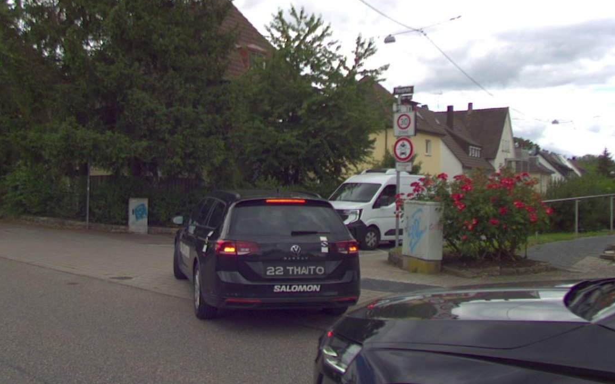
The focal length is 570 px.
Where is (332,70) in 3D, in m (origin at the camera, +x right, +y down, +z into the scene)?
(1.10, -5.47, 26.34)

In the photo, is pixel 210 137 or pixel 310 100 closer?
pixel 210 137

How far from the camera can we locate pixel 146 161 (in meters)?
19.8

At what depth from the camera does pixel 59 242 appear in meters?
14.2

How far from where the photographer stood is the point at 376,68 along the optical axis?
2464 cm

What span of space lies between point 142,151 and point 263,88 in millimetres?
9539

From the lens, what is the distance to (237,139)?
18.8m

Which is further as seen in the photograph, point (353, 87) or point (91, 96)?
point (353, 87)

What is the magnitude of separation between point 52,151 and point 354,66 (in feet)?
47.9

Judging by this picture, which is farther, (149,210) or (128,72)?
(149,210)

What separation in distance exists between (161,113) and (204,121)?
171 centimetres

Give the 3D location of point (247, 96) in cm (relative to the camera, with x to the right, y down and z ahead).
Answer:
(-220, -339, 2059)

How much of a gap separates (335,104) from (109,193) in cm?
1168

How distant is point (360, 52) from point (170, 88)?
38.3ft

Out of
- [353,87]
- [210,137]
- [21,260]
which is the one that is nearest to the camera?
[21,260]

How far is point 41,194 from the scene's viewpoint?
1816cm

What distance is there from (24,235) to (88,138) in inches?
129

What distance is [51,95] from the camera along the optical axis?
1776cm

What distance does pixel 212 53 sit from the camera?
20199 millimetres

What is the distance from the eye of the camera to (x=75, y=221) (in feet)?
58.5

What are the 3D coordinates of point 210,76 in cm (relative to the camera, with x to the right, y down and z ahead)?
(-323, -375, 1852)

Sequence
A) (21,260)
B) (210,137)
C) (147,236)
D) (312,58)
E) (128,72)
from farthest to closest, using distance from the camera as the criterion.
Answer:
1. (312,58)
2. (210,137)
3. (147,236)
4. (128,72)
5. (21,260)

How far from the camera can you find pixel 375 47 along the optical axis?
26184mm
